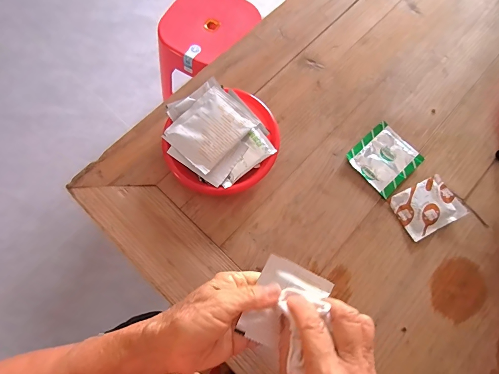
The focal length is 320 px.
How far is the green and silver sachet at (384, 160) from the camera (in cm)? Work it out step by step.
Endpoints: (363, 137), (405, 179)
True span ≈ 7.8 cm
Span in pixels = √((405 - 363)² + (179 - 137)²) = 59 px
Depth = focal length · true span / span in pixels = 320 · 7.8 / 59 = 42.3 cm
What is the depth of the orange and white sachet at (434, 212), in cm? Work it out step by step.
Endpoints: (399, 222), (452, 192)
True span ≈ 7.5 cm
Span in pixels = √((452 - 399)² + (222 - 192)²) = 61 px
Depth = focal length · true span / span in pixels = 320 · 7.5 / 61 = 39.3 cm
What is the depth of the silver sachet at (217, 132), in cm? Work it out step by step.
Endpoints: (175, 149), (232, 96)
True span ≈ 9.7 cm
Span in pixels = √((232 - 175)² + (149 - 96)²) = 78 px
Depth = focal length · true span / span in pixels = 320 · 9.7 / 78 = 39.8 cm
